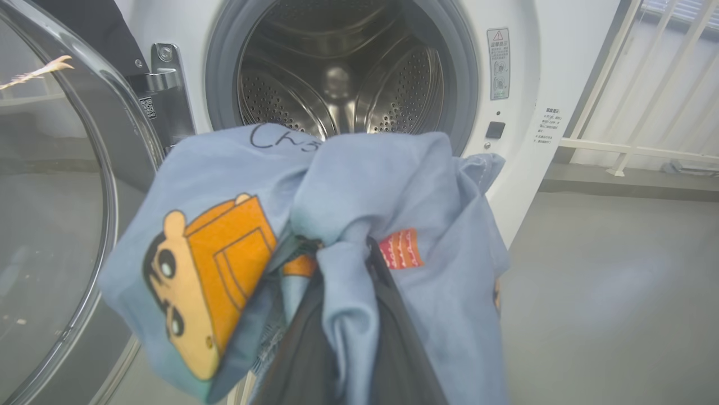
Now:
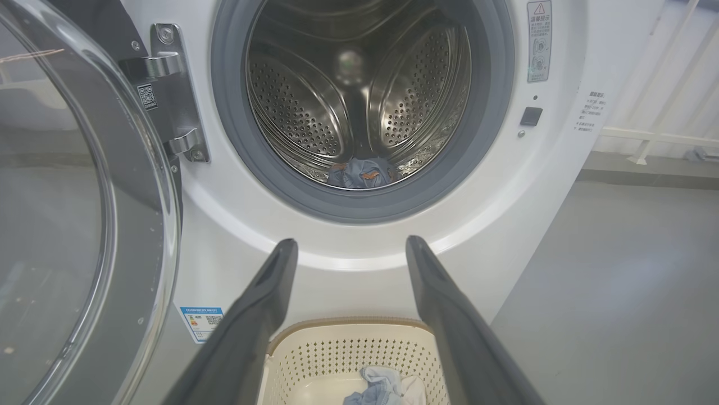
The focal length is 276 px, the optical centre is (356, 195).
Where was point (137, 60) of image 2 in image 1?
[140, 76]
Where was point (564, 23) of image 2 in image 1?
[520, 48]
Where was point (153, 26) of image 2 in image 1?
[153, 45]
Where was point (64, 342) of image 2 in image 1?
[64, 326]
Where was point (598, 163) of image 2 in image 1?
[578, 175]
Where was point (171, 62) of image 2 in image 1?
[169, 78]
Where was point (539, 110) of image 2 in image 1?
[502, 124]
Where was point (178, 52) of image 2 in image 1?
[176, 68]
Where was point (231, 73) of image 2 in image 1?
[223, 87]
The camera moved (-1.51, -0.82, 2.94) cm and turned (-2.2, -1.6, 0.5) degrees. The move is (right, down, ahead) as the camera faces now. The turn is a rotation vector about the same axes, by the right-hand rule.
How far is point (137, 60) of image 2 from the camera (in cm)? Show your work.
Same point in image 1: (140, 76)
Lens distortion: too large to triangulate
Depth by eye ≈ 20.4 cm
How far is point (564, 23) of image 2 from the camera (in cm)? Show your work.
Same point in image 1: (520, 48)
Lens distortion: too large to triangulate
Depth by eye ≈ 26.3 cm
